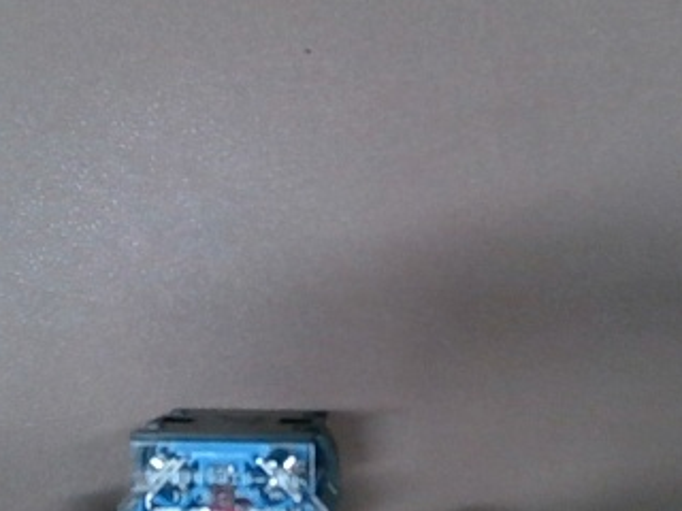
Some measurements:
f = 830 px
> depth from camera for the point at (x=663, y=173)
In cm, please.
16.5 cm
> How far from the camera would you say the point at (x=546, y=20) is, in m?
0.166 m
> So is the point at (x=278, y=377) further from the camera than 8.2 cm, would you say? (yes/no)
Yes
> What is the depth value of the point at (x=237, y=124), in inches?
6.7 in
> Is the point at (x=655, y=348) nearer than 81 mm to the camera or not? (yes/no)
No
